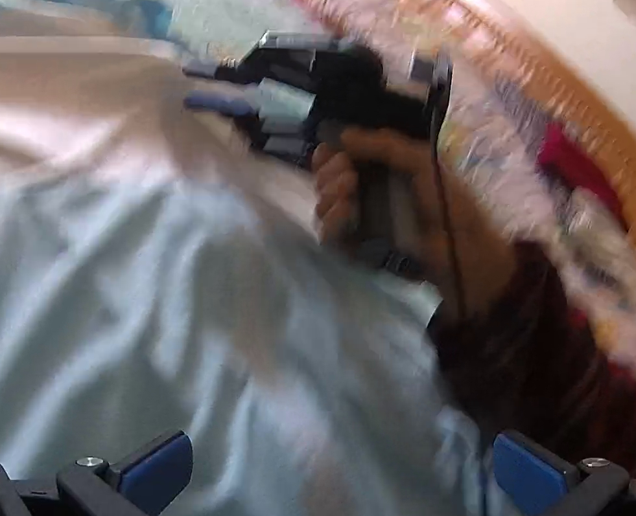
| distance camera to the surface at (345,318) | 33cm. |
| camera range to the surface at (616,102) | 146cm. |
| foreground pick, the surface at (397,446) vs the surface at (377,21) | The surface at (397,446). |
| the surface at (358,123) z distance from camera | 31cm. |
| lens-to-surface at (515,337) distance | 28cm. |
